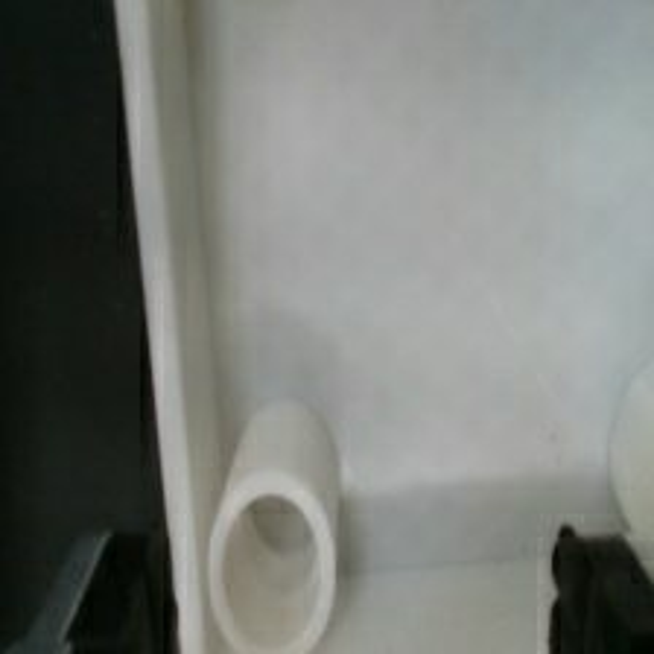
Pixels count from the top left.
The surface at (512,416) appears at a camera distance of 139 millimeters.
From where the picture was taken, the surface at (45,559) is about 153 millimeters away.
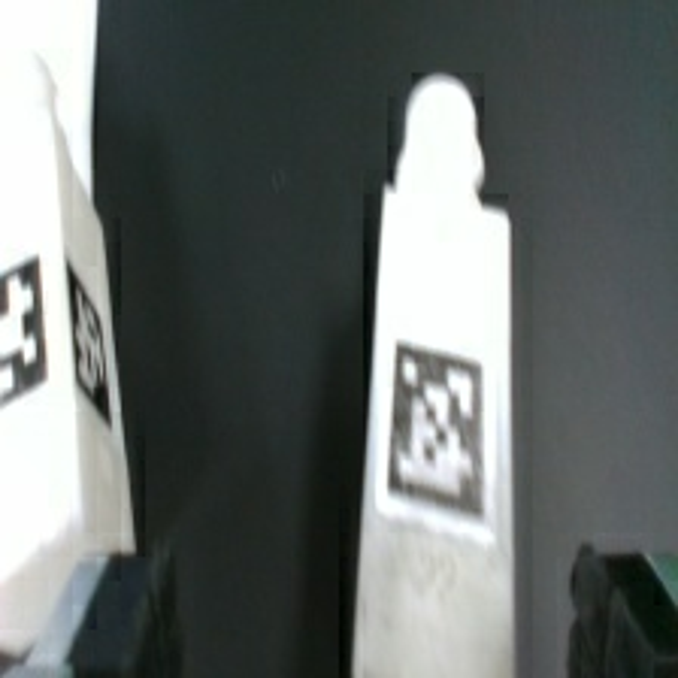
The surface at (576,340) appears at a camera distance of 138 millimeters.
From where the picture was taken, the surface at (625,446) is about 130 millimeters away.
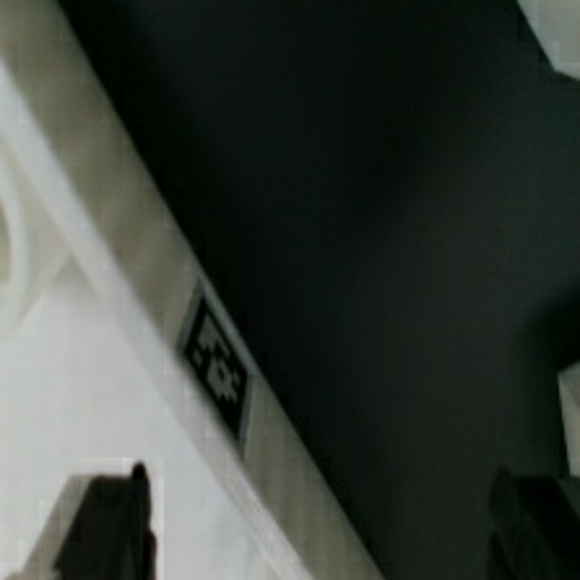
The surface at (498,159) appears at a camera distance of 117 millimeters.
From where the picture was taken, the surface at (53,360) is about 130 millimeters away.
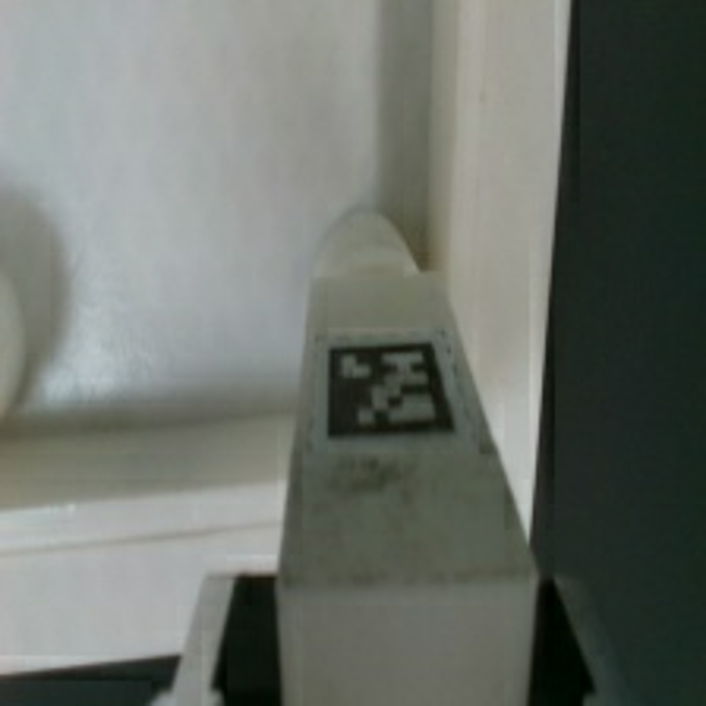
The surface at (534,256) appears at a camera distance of 127 millimeters.
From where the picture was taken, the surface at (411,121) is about 143 millimeters away.
